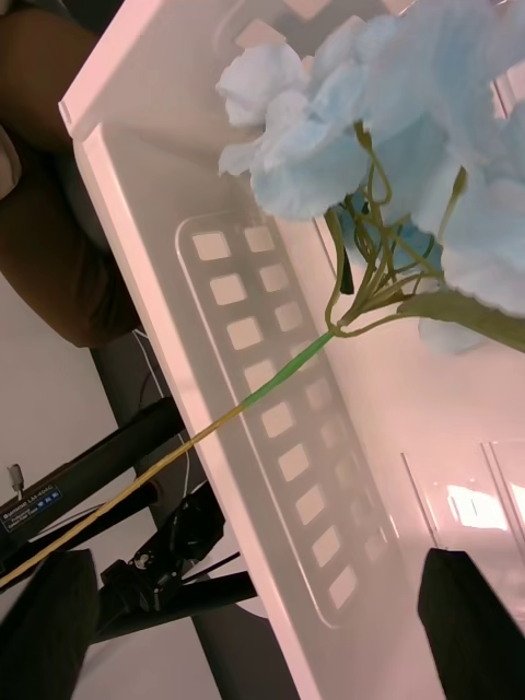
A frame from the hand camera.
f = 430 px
What is the distance between the camera and the spot at pixel <444, 352>, in millimeters?
Somewhere near 233 millimeters.
Is the camera more than 100 millimeters away from the spot at pixel <129, 190>?
yes
the camera and the spot at pixel <139, 238> less than 80 millimeters apart?
no
camera to the spot at pixel <400, 393> distance pls
Use millimeters.
The camera is 256 millimeters from the spot at pixel <400, 393>.
Is it the spot at pixel <124, 664> or the spot at pixel <123, 39> that's farther from the camera?
That would be the spot at pixel <124, 664>.
What's the camera depth reading for the spot at pixel <238, 269>, in millimeters?
The depth is 241 millimeters.
Between the spot at pixel <139, 238> and the spot at pixel <124, 664>, how far is it, in millimeters?
About 1926 millimeters apart.
